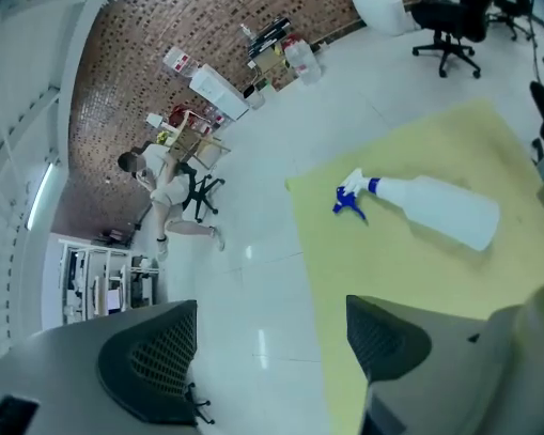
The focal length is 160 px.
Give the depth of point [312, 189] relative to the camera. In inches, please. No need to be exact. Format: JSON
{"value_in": 16}
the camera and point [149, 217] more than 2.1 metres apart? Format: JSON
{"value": true}
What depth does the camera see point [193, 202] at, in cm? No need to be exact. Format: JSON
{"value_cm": 230}
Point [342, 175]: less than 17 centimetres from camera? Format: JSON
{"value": false}
